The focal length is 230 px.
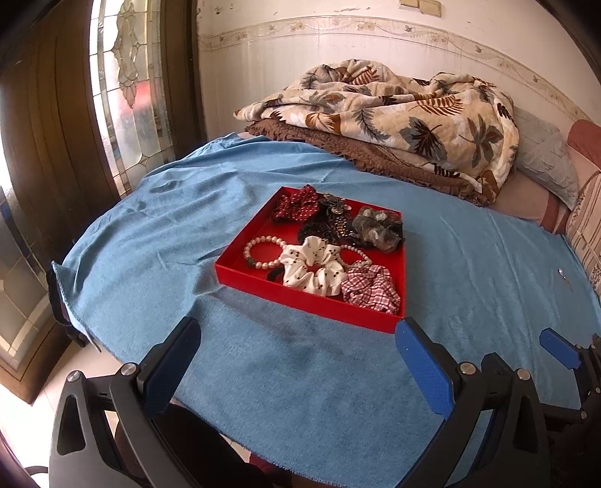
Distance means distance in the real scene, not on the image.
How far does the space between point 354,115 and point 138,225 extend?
617 millimetres

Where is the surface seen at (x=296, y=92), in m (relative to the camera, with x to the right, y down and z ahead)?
(-0.008, -0.569, 0.686)

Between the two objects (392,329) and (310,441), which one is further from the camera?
(392,329)

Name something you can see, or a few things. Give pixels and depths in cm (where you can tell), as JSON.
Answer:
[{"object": "red tray", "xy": [301, 296], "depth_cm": 25.4}, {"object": "red dotted bow", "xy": [296, 202], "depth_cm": 40.7}, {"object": "pearl bracelet", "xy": [258, 251]}, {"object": "blue cloth", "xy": [338, 394], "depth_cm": 19.8}, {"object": "red checked scrunchie", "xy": [371, 289], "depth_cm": 26.2}, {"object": "white scrunchie", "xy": [313, 268], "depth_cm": 29.9}]

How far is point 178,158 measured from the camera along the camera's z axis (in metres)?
1.00

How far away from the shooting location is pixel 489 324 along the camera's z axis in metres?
0.24

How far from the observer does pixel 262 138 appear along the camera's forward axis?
2.313ft

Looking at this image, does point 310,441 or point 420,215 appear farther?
point 420,215

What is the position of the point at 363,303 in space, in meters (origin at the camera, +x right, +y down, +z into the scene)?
(0.076, 0.060, 0.257)

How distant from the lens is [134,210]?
0.43 metres

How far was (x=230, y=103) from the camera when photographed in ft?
3.25

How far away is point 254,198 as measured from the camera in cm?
47.2

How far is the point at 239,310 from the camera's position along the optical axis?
266 millimetres

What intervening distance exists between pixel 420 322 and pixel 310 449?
0.20 m

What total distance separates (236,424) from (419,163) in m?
0.69

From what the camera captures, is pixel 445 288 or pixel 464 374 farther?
pixel 445 288

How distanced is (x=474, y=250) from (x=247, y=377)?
0.47 metres

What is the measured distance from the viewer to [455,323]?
25.3cm
